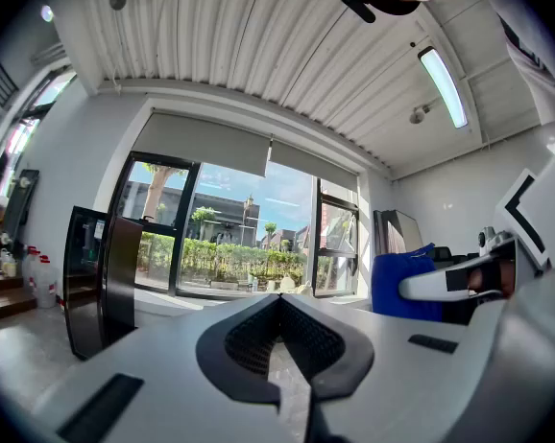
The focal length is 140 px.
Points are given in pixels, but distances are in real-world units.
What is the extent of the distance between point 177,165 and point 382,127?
9.754 ft

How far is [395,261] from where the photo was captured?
0.14 metres

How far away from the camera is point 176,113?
1.47 metres

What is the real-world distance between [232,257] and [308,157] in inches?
71.42

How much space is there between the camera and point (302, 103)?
1667 millimetres

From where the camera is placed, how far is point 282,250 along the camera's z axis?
1.90 metres

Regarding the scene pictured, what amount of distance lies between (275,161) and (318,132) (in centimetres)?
79.6

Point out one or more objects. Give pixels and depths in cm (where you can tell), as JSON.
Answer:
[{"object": "cloth", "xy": [388, 280], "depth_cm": 13.3}, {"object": "glass door", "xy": [99, 278]}]

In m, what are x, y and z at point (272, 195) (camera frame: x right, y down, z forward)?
(-0.072, -0.358, 1.935)

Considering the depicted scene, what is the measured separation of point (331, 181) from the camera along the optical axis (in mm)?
2233

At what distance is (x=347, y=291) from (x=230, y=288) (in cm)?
190.1

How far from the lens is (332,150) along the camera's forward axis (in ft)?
6.86

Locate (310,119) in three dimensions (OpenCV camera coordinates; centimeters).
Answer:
(49.4, -154.1, 189.2)

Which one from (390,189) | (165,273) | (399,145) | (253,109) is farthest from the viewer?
(390,189)

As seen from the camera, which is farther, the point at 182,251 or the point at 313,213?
the point at 313,213

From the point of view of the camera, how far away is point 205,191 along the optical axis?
1.61 m

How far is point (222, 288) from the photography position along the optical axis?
155.3 cm

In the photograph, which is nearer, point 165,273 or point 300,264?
point 165,273
